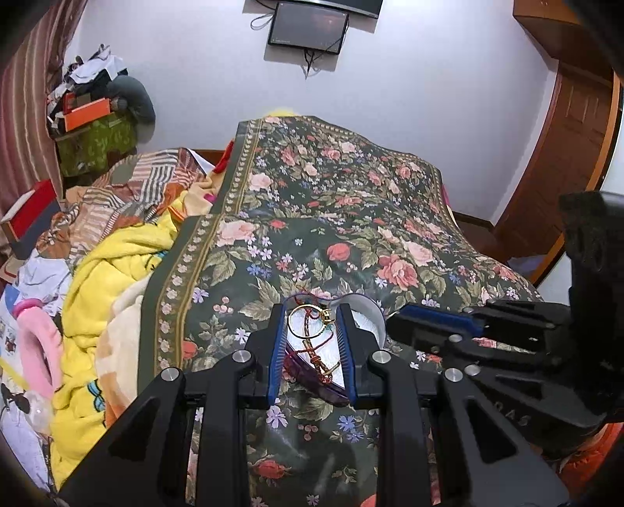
<question>Need the farther of the spot at pixel 339,157 and the spot at pixel 417,75 from the camera.</question>
<answer>spot at pixel 417,75</answer>
<question>Tell me the distance from the camera to the spot at pixel 232,117. In inches, please. No need to be exact.</question>
<answer>48</answer>
<question>Quick check: how far is the spot at pixel 243,151 from the spot at pixel 339,157? In inches, please. No need to be exact.</question>
<answer>11</answer>
